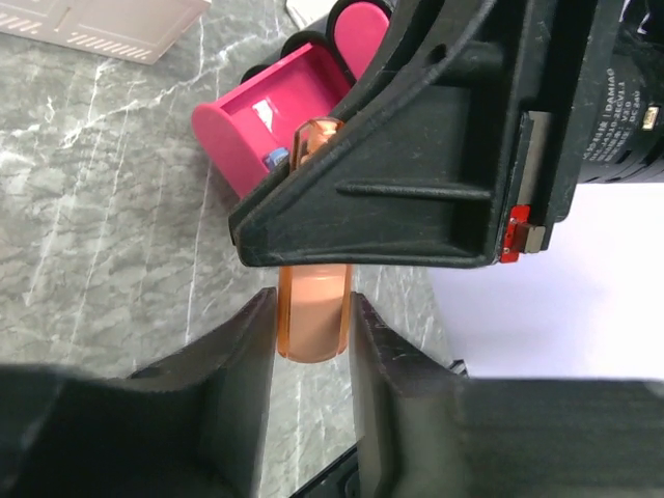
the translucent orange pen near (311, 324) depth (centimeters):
14
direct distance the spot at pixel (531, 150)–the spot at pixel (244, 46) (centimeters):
43
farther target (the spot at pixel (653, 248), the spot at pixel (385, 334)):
spot at pixel (653, 248)
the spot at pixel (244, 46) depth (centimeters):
46
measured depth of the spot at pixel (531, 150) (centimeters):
12
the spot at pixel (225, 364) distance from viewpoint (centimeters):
8
